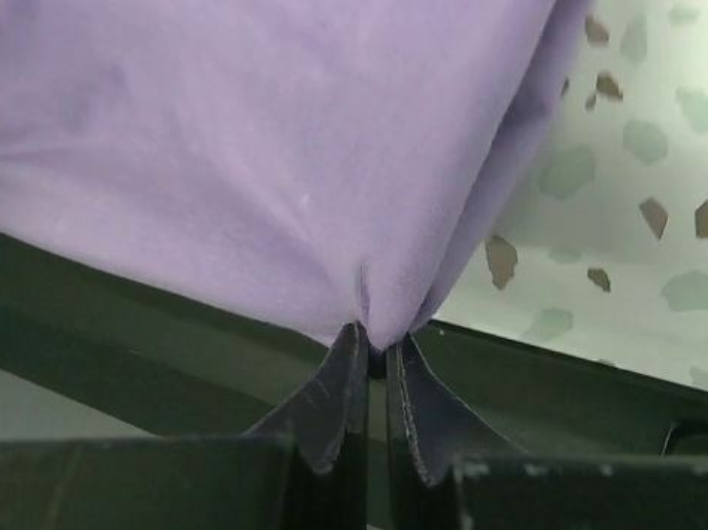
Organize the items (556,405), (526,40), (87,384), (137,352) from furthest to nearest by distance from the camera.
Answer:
(87,384), (137,352), (556,405), (526,40)

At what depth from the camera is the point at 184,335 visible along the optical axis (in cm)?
29.6

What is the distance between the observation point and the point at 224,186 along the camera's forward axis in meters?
0.222

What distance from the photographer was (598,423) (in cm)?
21.8

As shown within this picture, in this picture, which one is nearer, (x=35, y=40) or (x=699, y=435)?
(x=699, y=435)

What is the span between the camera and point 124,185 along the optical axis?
0.774 feet

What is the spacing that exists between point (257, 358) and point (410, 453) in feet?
0.707

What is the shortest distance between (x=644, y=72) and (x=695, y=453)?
7.00 inches

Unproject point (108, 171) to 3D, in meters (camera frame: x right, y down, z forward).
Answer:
(-0.097, -0.037, 0.237)

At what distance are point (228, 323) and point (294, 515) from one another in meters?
0.247

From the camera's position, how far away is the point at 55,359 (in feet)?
1.151

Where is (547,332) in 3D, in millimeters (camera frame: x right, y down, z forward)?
(73, 26, 219)

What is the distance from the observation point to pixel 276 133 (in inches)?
8.73

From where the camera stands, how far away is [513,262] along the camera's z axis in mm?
217

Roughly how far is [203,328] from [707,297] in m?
0.217

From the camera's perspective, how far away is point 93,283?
0.315 meters

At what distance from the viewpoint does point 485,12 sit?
0.594 feet

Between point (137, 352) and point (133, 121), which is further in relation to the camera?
point (137, 352)

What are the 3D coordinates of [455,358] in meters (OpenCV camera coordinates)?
(0.041, 0.038, 0.236)

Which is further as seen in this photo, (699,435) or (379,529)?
(379,529)

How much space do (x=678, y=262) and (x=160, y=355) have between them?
0.245 metres

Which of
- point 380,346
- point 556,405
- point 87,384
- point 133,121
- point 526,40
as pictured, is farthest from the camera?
point 87,384

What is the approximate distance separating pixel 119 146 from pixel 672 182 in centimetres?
20.8
